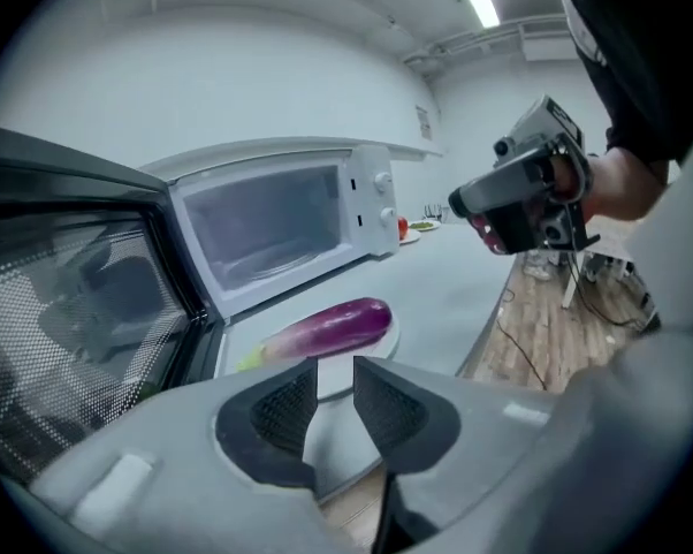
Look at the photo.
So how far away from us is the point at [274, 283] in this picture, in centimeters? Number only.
30.2
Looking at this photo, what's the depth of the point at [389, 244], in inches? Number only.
16.0
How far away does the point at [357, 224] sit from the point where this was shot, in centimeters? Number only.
37.7
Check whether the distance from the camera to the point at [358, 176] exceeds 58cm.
no
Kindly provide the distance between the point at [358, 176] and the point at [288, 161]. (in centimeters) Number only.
14.7
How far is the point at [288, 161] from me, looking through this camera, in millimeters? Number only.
257
